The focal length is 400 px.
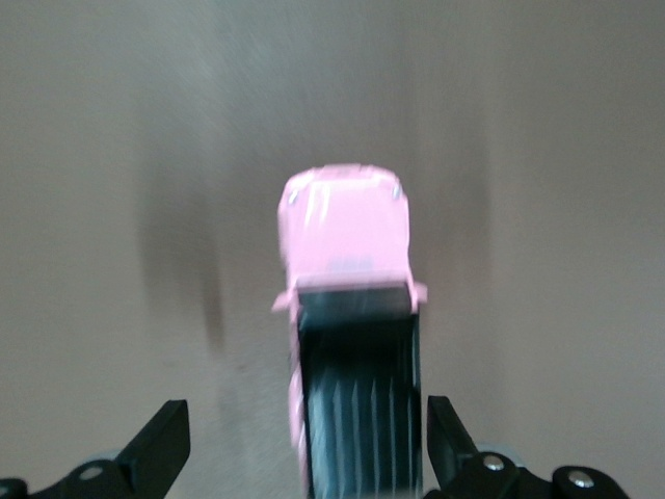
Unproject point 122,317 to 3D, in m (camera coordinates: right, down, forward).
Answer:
(-0.096, 0.028, 0.179)

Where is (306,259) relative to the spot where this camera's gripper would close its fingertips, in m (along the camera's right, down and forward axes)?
(-0.002, -0.060, 0.001)

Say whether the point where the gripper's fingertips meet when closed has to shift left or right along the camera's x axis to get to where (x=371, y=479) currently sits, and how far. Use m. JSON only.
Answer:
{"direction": "right", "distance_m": 0.023}

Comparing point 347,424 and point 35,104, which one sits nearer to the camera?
point 347,424

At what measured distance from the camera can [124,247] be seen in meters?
0.176

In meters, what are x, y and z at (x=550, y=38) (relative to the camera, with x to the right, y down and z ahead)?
(0.096, -0.096, 0.178)

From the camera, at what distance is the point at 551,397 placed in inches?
7.74

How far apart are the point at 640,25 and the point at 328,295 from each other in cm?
18.6

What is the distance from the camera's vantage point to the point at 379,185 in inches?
6.73

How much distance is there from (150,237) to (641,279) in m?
0.231

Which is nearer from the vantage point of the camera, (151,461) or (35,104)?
(151,461)

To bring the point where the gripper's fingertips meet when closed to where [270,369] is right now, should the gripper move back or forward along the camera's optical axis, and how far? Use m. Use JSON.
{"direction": "forward", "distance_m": 0.022}

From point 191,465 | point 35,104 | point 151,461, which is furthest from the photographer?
point 191,465

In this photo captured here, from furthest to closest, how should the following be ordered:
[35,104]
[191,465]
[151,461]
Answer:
[191,465] → [35,104] → [151,461]

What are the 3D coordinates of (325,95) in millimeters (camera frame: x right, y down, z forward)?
(-4, -69, 174)

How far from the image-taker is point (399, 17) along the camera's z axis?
173mm

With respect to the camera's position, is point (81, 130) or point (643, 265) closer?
point (81, 130)

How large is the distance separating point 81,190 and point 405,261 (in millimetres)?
144

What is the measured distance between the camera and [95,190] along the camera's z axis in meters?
0.172

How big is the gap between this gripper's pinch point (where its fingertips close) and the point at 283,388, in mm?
27

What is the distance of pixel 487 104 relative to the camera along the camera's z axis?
17.9 centimetres

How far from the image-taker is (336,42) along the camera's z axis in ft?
0.565

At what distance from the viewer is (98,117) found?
16.9 cm

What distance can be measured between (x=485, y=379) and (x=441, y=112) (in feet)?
0.417

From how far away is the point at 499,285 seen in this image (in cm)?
18.9

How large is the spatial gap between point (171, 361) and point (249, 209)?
0.078m

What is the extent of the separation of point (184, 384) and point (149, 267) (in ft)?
0.183
